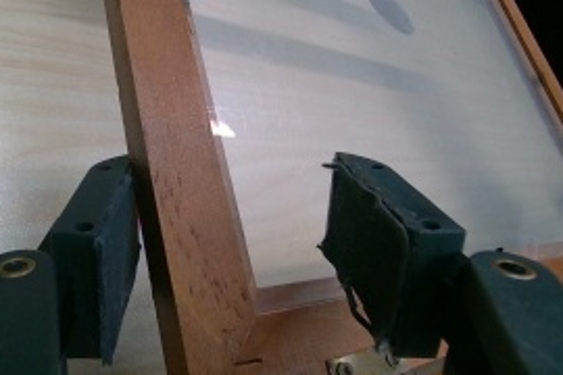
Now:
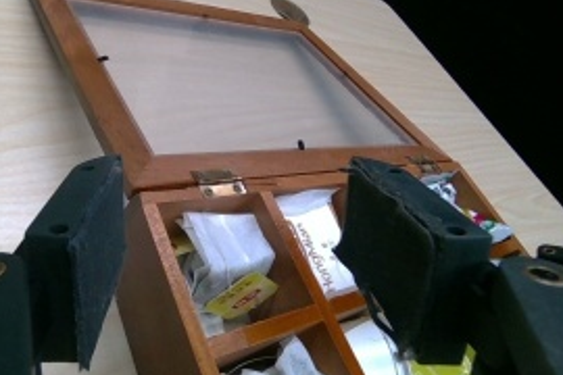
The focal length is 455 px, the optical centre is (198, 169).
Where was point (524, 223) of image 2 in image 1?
out of view
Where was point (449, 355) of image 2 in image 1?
on the gripper
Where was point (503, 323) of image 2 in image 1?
on the gripper
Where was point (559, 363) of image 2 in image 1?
on the gripper
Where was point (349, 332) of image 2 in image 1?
out of view
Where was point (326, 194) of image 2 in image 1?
hidden
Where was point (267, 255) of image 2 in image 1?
out of view
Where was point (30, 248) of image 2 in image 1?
on the gripper
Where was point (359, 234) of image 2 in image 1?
on the gripper
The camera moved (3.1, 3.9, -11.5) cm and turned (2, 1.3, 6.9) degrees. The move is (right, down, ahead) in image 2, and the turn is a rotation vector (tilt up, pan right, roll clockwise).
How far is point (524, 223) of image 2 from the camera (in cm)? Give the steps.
Match in image 1: out of view, so can't triangulate
Estimated depth ≈ 43.3 cm
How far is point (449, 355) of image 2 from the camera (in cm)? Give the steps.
Match in image 1: it moves with the camera, so can't triangulate
Estimated depth ≈ 7.5 cm
